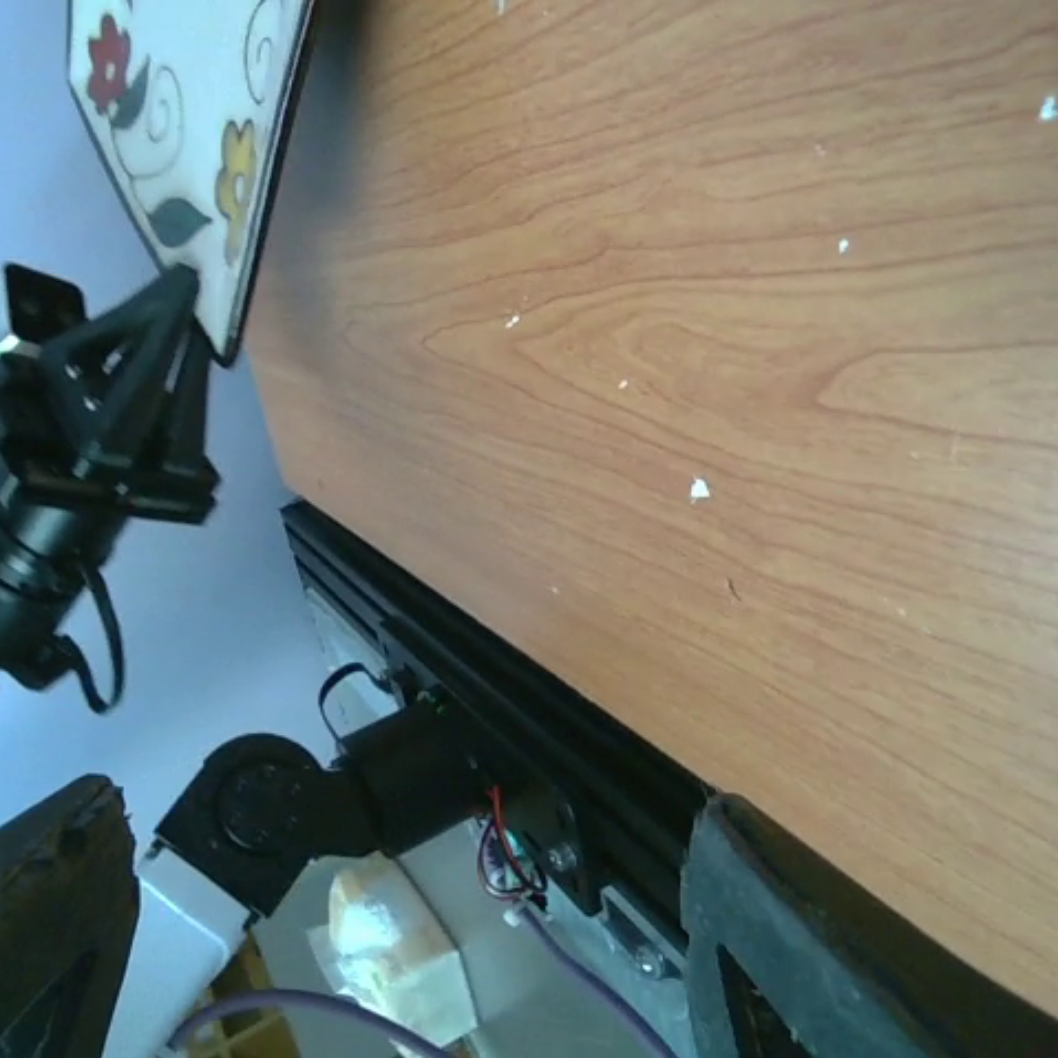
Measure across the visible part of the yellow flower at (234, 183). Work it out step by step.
True size ≈ 4.7 cm
Endpoints: (225, 254), (243, 123)
Size in pixels = √((243 - 225)² + (254 - 123)²) = 132 px
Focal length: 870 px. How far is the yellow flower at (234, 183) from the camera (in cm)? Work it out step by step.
Depth = focal length · true size / size in pixels = 870 · 4.7 / 132 = 31.0 cm
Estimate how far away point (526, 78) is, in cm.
21.2
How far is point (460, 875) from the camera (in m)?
0.579
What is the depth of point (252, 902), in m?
0.369
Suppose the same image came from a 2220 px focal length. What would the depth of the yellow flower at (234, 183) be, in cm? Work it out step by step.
Depth = focal length · true size / size in pixels = 2220 · 4.7 / 132 = 79.0 cm
